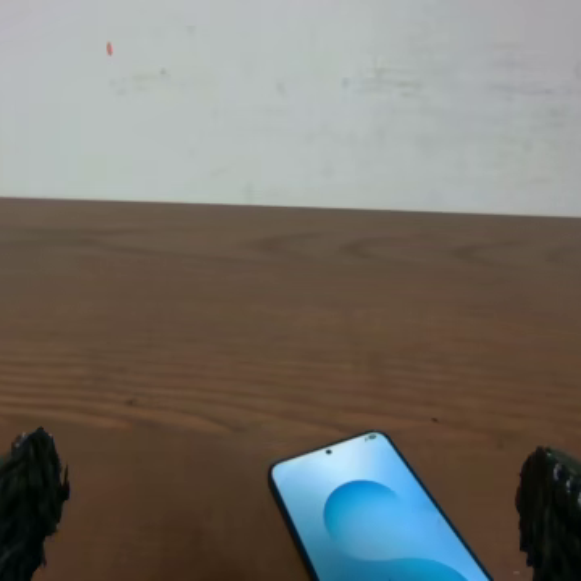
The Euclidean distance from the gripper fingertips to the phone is 186 millimetres.
